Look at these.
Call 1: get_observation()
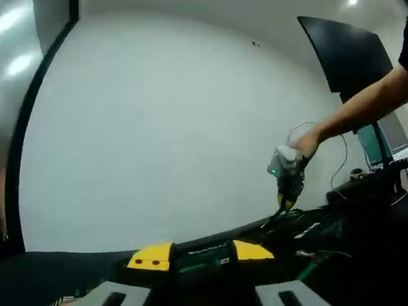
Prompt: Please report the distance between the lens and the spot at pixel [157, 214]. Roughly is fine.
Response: The spot at pixel [157, 214] is at a depth of 60 centimeters.

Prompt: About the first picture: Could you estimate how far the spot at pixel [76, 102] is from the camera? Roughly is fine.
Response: By my estimate, the spot at pixel [76, 102] is 59 centimeters from the camera.

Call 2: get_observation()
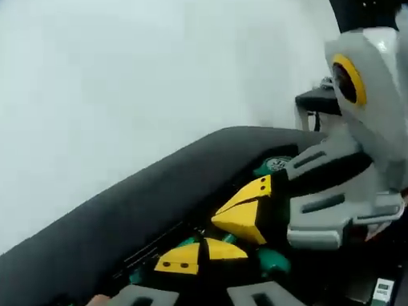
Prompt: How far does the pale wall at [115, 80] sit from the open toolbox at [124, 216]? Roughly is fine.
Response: The direct distance between the open toolbox at [124, 216] and the pale wall at [115, 80] works out to 29 centimeters.

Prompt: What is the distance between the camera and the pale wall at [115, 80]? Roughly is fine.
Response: Seen from the camera, the pale wall at [115, 80] lies at a depth of 30 centimeters.

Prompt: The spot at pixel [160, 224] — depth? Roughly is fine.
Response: The spot at pixel [160, 224] sits 14 centimeters from the camera.

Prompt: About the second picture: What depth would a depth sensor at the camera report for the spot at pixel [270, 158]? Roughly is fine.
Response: In camera coordinates, the spot at pixel [270, 158] has a depth of 19 centimeters.

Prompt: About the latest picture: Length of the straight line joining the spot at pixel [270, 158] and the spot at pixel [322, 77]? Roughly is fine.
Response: Straight-line distance, the spot at pixel [270, 158] to the spot at pixel [322, 77]: 186 centimeters.

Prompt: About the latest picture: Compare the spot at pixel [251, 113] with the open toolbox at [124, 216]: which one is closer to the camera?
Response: Of the spot at pixel [251, 113] and the open toolbox at [124, 216], the one in front from the camera's view is the open toolbox at [124, 216].

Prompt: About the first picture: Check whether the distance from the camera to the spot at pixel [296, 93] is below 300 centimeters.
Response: Yes.

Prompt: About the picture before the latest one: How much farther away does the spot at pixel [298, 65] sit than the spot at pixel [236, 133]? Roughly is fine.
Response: The spot at pixel [298, 65] is more remote from the camera than the spot at pixel [236, 133] by 88 centimeters.

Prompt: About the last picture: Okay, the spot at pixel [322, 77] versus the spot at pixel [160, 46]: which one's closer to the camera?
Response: Depth-wise, of the spot at pixel [322, 77] and the spot at pixel [160, 46], the nearer is the spot at pixel [160, 46].

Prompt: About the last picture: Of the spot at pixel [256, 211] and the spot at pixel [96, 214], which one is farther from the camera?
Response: Of the spot at pixel [96, 214] and the spot at pixel [256, 211], the one farther from the camera is the spot at pixel [96, 214].

